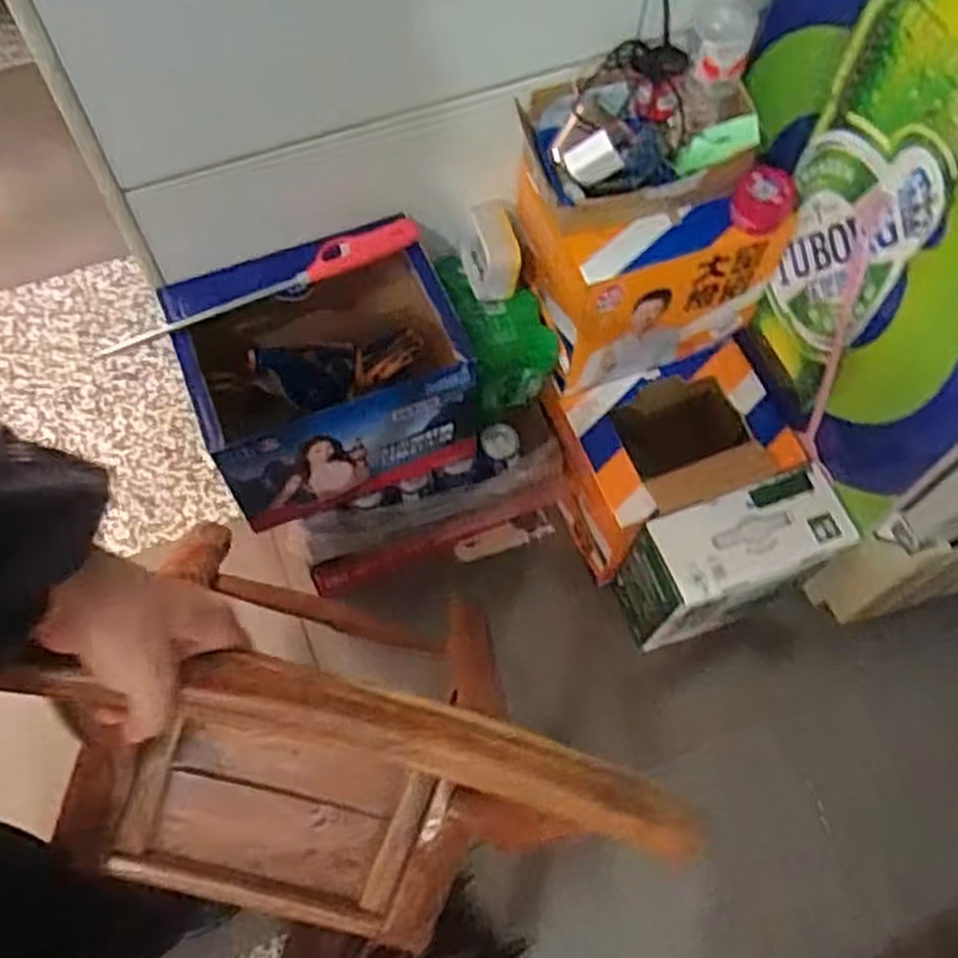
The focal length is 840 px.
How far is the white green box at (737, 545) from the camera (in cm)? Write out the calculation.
Endpoints: (618, 598), (847, 513)
True size ≈ 35.0 cm
Size in pixels = √((847 - 618)² + (598 - 513)²) = 244 px
Distance = focal length × true size / size in pixels = 840 × 35.0 / 244 = 120.5 cm
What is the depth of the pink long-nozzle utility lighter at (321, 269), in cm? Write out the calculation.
Endpoints: (98, 352), (419, 232)
True size ≈ 39.9 cm
Size in pixels = √((419 - 98)² + (352 - 232)²) = 343 px
Distance = focal length × true size / size in pixels = 840 × 39.9 / 343 = 97.7 cm
